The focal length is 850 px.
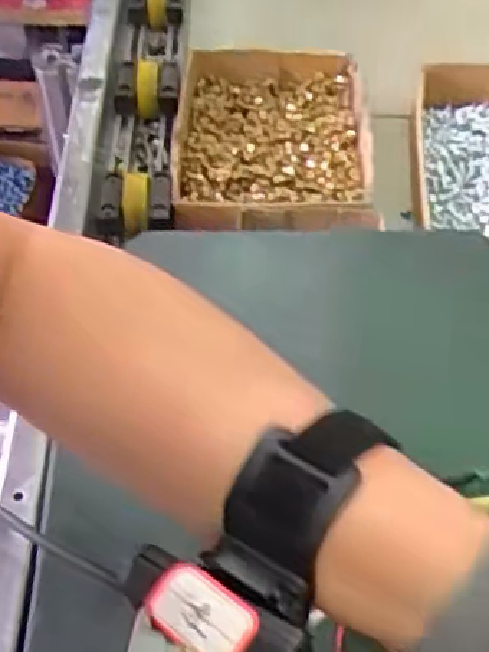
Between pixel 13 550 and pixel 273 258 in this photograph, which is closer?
pixel 13 550

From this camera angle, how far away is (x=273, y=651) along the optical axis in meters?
0.252

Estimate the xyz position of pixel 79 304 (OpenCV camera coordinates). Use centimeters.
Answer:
(-5.7, -0.7, 29.5)

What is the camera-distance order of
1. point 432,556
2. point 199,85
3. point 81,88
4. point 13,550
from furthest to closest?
point 199,85, point 81,88, point 13,550, point 432,556

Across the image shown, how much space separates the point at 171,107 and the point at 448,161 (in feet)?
0.760

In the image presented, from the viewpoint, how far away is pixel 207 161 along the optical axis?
0.669 m

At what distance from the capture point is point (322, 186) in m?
0.656

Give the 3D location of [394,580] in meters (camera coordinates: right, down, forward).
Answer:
(0.046, 0.078, 0.256)

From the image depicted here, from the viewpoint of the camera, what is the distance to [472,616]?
0.791ft

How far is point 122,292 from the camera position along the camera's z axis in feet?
0.980

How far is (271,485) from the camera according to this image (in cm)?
26.8

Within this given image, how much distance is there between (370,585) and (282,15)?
107.7 cm

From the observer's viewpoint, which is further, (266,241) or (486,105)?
(486,105)

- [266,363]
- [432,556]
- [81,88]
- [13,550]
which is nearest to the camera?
[432,556]

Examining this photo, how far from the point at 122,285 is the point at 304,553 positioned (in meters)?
0.112

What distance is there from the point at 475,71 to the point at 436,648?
0.623 meters

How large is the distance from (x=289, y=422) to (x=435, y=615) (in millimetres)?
77

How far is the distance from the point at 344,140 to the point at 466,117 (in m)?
0.116

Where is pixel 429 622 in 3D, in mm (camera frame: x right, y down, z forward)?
(55, 89, 250)

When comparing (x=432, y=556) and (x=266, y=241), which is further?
(x=266, y=241)

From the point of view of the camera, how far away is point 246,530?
275 millimetres

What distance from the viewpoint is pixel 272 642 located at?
0.834ft

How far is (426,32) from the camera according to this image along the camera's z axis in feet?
3.755
